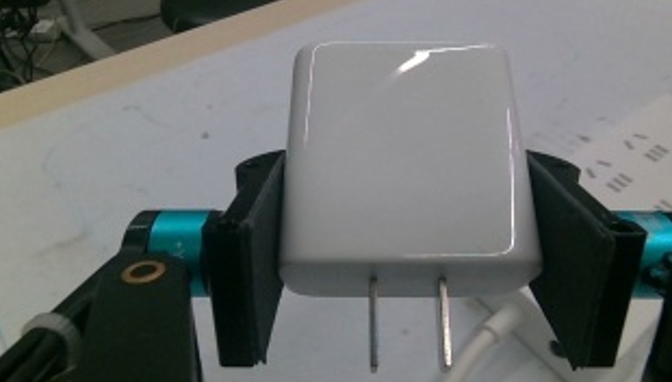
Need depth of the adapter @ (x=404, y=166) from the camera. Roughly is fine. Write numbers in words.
Nine centimetres
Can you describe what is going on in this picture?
A gripper with black jaws and teal cylindrical parts is holding a white power adapter with its two metal prongs showing. Below it is a pale tabletop with a white cable and a sheet with dark printed marks on the right. Some clutter is visible past the table's edge at the upper left.
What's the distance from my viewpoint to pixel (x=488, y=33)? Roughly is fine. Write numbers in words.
Forty-four centimetres
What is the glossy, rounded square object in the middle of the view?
It is a power adapter that plugs into a wall outlet.
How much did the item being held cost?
Can't tell from the photo.
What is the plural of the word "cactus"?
Cacti or cactuses.
